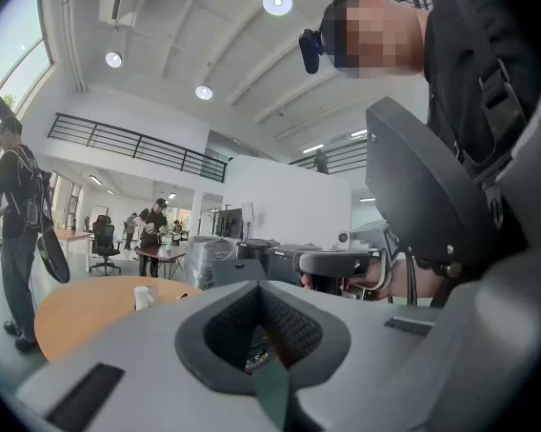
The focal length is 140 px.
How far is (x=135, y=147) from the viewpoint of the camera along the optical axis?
372.0cm

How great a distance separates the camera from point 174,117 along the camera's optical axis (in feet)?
15.474

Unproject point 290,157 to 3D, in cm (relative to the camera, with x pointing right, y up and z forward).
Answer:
(148.4, 411.4, 959.2)

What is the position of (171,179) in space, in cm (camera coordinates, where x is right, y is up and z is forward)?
(-386.7, 141.0, 478.3)

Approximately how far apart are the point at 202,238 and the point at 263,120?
7658 millimetres

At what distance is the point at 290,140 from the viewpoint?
8780 millimetres

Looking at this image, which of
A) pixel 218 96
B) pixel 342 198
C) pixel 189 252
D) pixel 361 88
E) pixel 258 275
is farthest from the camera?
pixel 218 96

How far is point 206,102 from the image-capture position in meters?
5.465

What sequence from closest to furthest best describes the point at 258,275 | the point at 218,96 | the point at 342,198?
the point at 258,275
the point at 342,198
the point at 218,96

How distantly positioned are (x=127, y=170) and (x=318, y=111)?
29.265ft

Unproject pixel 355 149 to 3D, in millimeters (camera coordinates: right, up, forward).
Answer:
(3086, 2309, 4456)

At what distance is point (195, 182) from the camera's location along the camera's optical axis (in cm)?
547.9

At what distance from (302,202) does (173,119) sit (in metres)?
6.475

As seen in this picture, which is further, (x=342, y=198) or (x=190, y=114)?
(x=190, y=114)

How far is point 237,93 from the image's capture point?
5.262 meters

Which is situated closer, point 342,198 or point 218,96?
point 342,198

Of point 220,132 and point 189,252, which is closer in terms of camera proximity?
point 189,252

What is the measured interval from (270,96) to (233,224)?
6.272 metres

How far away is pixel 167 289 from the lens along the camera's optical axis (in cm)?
108.8

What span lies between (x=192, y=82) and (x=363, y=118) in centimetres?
875.8

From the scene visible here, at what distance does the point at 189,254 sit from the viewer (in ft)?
7.091

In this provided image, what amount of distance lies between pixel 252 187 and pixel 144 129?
16.678 feet

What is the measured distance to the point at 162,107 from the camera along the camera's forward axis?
4.230 metres
